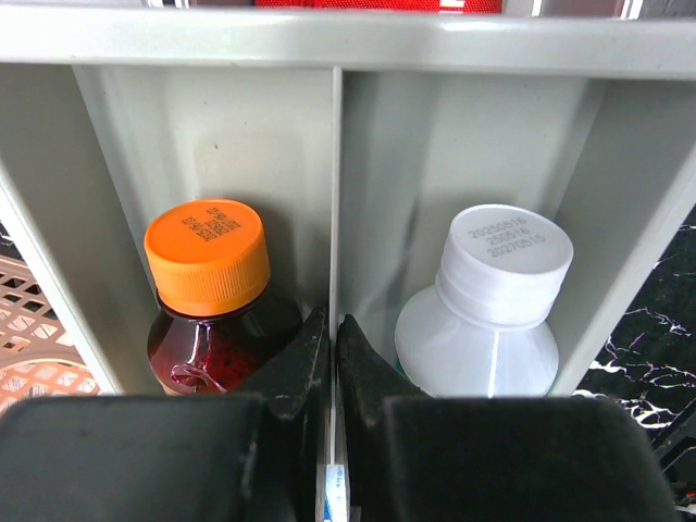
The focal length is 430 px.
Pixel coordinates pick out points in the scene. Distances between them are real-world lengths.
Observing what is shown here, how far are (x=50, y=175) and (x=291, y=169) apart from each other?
61mm

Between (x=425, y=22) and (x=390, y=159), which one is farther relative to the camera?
(x=390, y=159)

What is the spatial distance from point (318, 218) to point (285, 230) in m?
0.012

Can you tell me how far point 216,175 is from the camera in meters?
0.128

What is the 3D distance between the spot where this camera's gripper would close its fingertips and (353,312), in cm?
0.8

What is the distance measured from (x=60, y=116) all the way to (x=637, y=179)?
0.453ft

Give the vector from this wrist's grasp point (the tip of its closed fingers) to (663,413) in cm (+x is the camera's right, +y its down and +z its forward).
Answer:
(27.9, 10.9, 21.2)

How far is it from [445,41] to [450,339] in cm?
6.7

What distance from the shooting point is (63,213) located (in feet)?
0.361

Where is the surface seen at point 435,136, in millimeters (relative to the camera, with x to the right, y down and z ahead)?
(26, -35, 118)

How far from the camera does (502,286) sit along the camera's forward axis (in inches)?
3.68

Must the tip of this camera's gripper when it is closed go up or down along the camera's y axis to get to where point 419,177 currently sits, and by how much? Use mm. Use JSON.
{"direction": "up", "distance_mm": 44}

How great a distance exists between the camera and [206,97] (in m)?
0.110

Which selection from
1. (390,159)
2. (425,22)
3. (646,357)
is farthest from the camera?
(646,357)

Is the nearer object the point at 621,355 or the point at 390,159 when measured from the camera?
the point at 390,159

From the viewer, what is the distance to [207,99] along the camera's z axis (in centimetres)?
11.1

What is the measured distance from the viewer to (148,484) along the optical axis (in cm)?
2.9

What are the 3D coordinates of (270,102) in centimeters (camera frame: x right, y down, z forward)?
(-1.8, -4.2, 11.0)

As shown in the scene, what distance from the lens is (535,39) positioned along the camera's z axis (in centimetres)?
7.1

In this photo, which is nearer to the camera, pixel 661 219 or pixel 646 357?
pixel 661 219

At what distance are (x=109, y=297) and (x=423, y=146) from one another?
0.353 ft

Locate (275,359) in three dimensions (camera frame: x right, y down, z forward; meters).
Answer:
(-0.015, 0.022, 0.097)

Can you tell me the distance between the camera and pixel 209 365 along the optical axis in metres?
0.118

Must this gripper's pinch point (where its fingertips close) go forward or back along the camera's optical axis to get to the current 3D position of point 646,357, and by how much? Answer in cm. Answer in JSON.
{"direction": "forward", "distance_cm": 18.6}

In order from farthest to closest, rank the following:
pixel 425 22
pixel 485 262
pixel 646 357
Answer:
pixel 646 357 > pixel 485 262 > pixel 425 22

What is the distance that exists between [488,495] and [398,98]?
0.337ft

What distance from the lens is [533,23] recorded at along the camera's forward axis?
0.071 metres
